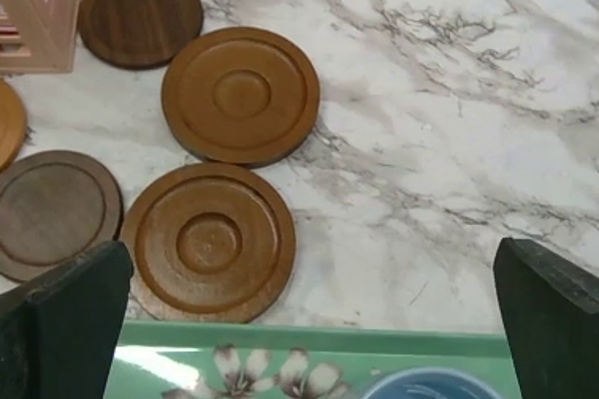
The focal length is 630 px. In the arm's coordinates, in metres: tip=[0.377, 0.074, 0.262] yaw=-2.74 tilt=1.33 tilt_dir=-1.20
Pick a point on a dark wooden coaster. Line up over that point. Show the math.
Dark wooden coaster: pixel (141, 13)
Spot straight below the gripper: (286, 381)
Error right in the picture ≈ -0.112 m
Error up in the picture ≈ 0.258 m
Picture right, in the arm's axes = (cos(yaw), sin(yaw)) = (cos(-2.74), sin(-2.74)) = (-0.920, -0.391)
Picture up, in the arm's axes = (-sin(yaw), cos(yaw)) = (0.391, -0.920)
Move = error right × picture right + error up × picture up = -0.112 × (-0.920, -0.391) + 0.258 × (0.391, -0.920) = (0.204, -0.194) m
Target = tip + move = (0.377, 0.074) + (0.204, -0.194) = (0.581, -0.120) m
Length of the move = √(0.204² + (-0.194)²) = 0.282 m
Lined up before the move (within 0.02 m)? 0.282 ≥ 0.02, so no
